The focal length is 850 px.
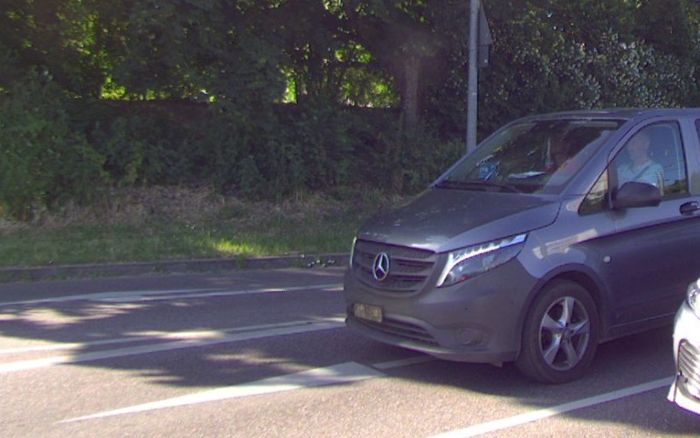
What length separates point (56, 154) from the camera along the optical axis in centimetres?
1345

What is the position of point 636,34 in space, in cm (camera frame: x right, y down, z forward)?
(786, -484, 2213)

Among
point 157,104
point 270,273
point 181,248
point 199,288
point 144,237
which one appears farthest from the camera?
point 157,104

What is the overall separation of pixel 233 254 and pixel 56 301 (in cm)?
285

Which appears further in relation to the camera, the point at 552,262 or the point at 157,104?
the point at 157,104

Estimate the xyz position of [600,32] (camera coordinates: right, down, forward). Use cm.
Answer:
(673, -482, 2180)

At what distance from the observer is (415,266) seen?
5677 millimetres

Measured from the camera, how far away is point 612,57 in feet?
66.8

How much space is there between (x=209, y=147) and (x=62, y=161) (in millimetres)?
2701

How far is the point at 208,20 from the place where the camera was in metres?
13.0

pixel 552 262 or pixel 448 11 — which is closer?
pixel 552 262

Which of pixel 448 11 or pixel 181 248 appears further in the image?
pixel 448 11

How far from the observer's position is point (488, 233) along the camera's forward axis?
544cm

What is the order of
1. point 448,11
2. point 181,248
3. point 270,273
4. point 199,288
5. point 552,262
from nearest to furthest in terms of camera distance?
1. point 552,262
2. point 199,288
3. point 270,273
4. point 181,248
5. point 448,11

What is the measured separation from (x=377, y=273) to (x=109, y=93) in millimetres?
14149

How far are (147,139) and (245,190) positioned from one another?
71.9 inches

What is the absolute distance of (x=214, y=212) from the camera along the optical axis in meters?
14.0

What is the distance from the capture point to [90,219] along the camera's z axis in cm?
1316

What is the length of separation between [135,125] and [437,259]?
9965 millimetres

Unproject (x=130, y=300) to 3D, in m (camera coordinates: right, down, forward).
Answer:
(-2.10, 0.75, 8.83)

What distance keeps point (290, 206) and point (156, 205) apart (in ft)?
6.94

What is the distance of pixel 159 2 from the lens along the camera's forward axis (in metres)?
12.1

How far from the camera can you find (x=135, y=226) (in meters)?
13.0
